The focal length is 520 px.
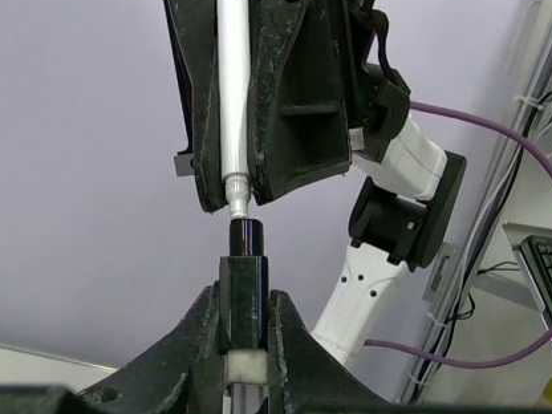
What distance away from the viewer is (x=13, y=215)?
774 mm

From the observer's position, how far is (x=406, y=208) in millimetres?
540

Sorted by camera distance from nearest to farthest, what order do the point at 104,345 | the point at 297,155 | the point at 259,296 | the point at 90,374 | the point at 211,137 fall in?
the point at 259,296 < the point at 211,137 < the point at 297,155 < the point at 90,374 < the point at 104,345

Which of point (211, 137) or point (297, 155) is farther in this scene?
point (297, 155)

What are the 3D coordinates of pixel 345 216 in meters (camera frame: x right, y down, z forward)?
(0.108, 0.016, 0.808)

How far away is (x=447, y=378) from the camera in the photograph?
0.93 m

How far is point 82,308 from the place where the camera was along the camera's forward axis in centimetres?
81.5

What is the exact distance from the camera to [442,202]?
1.715 ft

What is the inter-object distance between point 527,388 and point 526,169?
422 mm

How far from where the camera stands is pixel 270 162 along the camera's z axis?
13.9 cm

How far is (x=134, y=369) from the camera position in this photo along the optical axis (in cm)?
8.7

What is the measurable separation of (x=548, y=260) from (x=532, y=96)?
0.795 ft

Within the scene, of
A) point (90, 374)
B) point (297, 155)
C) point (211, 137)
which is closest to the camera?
point (211, 137)

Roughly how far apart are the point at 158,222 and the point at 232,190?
0.68 meters

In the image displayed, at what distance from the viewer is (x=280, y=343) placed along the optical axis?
0.330ft

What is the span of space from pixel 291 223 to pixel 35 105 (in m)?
0.41

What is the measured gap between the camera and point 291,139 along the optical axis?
173 mm

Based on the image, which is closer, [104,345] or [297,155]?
[297,155]

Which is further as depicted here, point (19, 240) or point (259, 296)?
point (19, 240)

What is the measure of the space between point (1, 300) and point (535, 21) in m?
0.92

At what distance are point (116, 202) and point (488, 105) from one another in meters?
0.58

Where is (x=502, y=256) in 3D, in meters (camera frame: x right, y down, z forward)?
(0.362, 0.080, 0.829)

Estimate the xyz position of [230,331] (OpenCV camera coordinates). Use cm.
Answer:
(-1.1, 2.9, 12.1)
